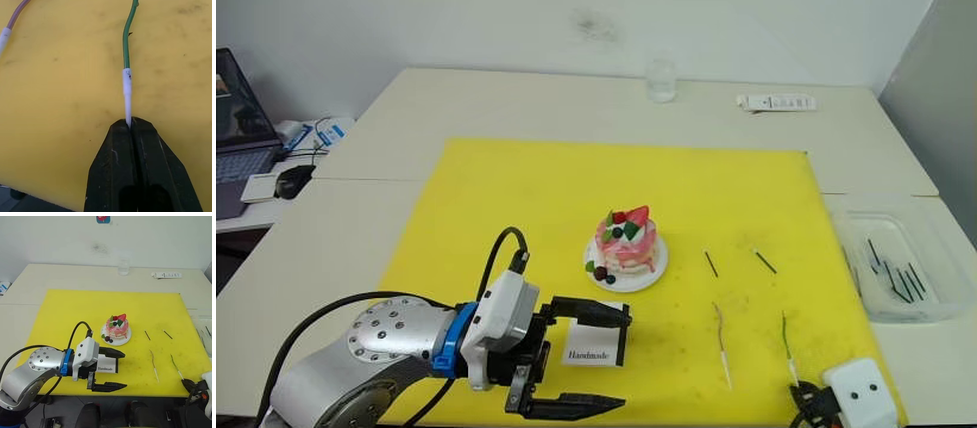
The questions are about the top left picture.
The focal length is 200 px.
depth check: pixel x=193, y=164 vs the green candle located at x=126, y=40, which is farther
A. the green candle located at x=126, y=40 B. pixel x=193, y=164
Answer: A
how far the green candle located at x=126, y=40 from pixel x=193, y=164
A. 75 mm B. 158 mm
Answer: A
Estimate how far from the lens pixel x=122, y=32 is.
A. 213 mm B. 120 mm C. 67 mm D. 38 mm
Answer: B
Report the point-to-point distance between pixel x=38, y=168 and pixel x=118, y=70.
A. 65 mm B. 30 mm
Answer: A
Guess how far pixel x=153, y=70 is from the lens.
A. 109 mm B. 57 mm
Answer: A
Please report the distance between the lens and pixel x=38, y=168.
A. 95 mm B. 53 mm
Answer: A
